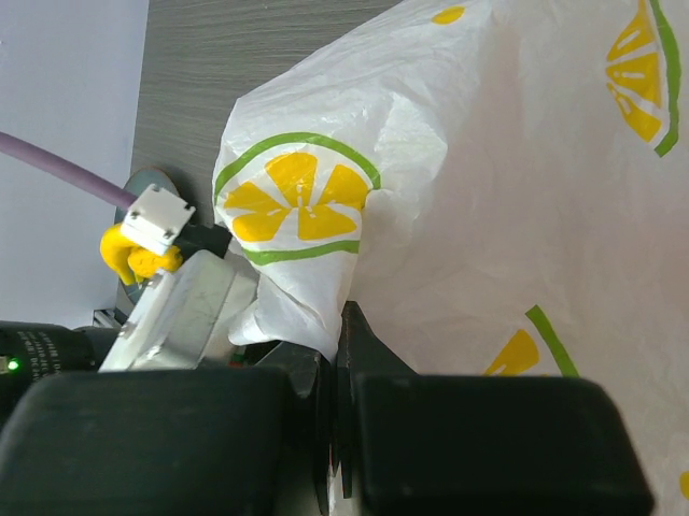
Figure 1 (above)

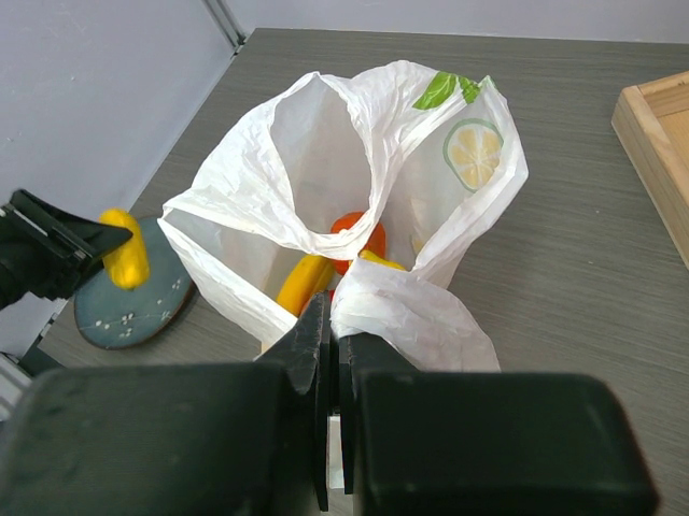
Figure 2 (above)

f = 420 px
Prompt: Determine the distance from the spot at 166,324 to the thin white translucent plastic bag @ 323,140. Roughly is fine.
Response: roughly 15 inches

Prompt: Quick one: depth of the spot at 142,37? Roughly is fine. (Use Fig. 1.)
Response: I'd estimate 27 inches.

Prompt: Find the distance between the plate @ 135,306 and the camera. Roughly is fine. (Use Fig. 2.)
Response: Roughly 24 inches.

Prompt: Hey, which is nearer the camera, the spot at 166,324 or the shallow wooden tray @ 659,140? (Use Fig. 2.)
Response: The nearer one is the shallow wooden tray @ 659,140.

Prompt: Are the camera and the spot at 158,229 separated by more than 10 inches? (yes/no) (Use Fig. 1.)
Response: No

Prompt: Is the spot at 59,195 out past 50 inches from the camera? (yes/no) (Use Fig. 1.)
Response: No

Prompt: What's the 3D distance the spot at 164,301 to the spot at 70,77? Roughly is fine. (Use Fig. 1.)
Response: Roughly 27 inches.

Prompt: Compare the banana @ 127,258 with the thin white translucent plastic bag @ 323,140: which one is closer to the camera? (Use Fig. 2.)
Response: The thin white translucent plastic bag sits closer.

